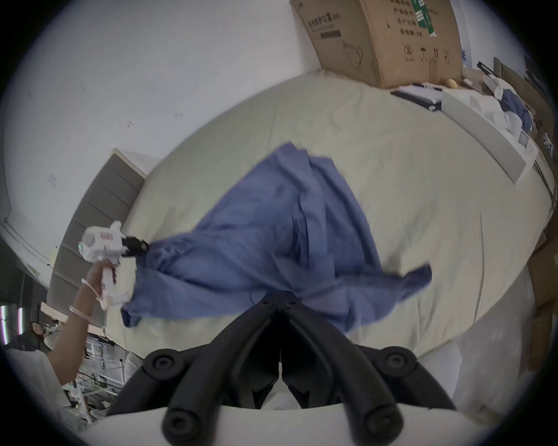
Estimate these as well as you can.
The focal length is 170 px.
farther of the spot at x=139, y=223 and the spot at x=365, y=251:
The spot at x=139, y=223
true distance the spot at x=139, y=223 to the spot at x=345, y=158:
0.83 m
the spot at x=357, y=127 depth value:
0.31 m
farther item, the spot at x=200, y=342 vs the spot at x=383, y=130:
The spot at x=383, y=130
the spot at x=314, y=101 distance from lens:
0.45 m
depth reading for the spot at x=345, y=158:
0.28 m
